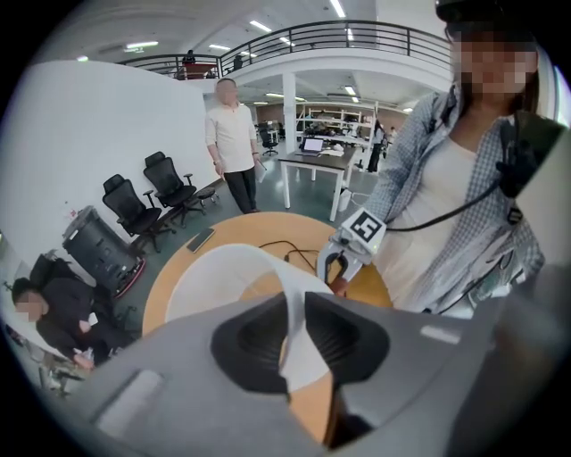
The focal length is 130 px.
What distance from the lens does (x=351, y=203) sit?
195.9cm

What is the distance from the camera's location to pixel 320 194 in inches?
84.26

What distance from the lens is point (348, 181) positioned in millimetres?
2176

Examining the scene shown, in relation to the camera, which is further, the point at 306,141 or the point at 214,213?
the point at 214,213

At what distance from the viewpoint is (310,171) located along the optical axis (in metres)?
2.857

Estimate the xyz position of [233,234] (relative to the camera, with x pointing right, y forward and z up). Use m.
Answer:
(-0.288, 0.644, -0.035)

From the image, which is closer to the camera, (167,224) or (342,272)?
(342,272)

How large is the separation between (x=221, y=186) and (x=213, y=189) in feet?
2.129

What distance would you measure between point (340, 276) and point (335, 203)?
129.7cm

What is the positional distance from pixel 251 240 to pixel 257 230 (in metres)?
0.066

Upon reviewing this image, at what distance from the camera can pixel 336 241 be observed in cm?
28.7

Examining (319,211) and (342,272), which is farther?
(319,211)

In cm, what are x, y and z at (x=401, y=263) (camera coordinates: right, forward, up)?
(35.2, 35.0, -11.6)

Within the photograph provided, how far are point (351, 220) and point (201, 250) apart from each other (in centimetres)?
64.5

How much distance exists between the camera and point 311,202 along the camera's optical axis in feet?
6.515

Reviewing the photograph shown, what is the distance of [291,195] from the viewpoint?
216.1 cm

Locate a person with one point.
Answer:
(234, 133)

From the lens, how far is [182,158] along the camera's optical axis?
5.858 ft
